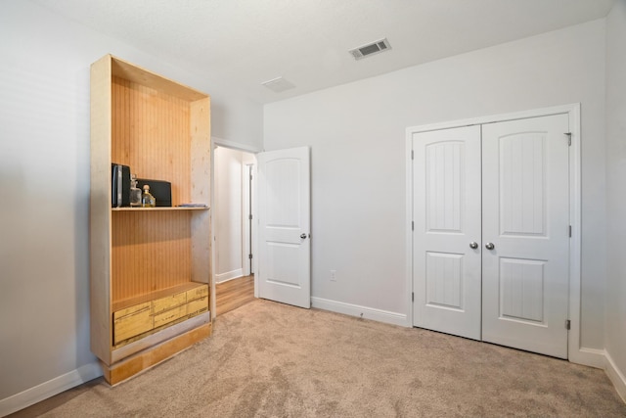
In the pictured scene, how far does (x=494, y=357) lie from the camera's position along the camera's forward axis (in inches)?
92.0

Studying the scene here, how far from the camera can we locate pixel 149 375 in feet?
6.96

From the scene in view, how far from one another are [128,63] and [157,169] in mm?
923

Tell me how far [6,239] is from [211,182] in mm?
1611

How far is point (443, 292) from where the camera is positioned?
279cm

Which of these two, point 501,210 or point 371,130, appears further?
point 371,130

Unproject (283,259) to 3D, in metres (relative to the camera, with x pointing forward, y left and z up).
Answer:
(3.71, 0.41, -0.70)

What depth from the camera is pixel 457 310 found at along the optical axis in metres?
2.73

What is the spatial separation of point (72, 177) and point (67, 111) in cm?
50

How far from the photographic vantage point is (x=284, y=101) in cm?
378

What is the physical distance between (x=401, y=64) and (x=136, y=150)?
9.05ft

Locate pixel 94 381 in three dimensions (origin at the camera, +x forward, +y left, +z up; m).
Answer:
(2.11, 1.70, -1.34)

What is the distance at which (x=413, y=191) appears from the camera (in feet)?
9.56

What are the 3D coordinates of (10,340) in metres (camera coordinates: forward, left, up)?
(1.80, 2.02, -0.87)

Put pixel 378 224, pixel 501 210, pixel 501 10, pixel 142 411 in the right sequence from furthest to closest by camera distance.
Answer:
pixel 378 224 → pixel 501 210 → pixel 501 10 → pixel 142 411

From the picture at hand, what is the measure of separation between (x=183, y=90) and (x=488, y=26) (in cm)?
276

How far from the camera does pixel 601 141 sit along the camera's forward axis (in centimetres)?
217

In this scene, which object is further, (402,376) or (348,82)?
(348,82)

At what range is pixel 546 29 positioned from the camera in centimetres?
230

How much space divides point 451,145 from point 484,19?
1043mm

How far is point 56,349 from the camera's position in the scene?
199cm

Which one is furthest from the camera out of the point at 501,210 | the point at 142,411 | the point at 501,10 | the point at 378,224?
the point at 378,224

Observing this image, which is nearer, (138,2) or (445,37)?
(138,2)
